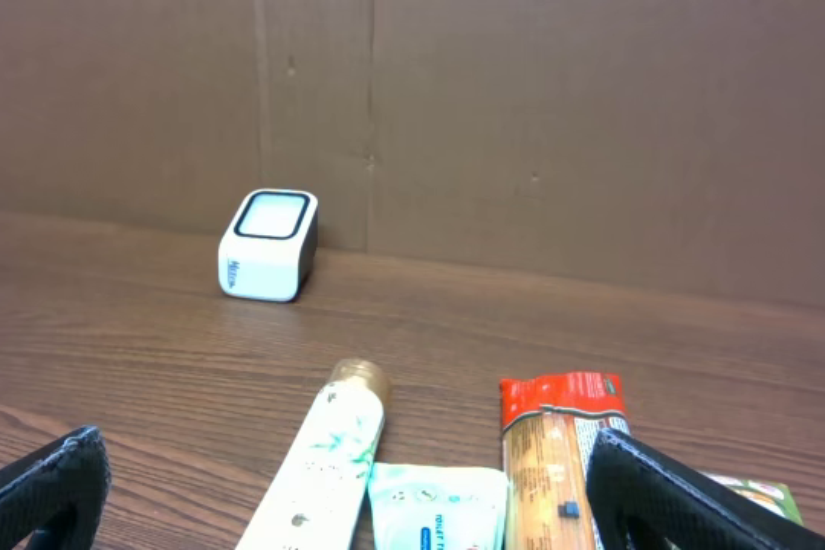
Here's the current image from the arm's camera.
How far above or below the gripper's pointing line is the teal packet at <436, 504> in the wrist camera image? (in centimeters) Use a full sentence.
On the wrist cam picture, the teal packet at <436, 504> is away from where the fingers aim, vertically, by 15.5 centimetres down.
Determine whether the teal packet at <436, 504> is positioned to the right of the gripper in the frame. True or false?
true
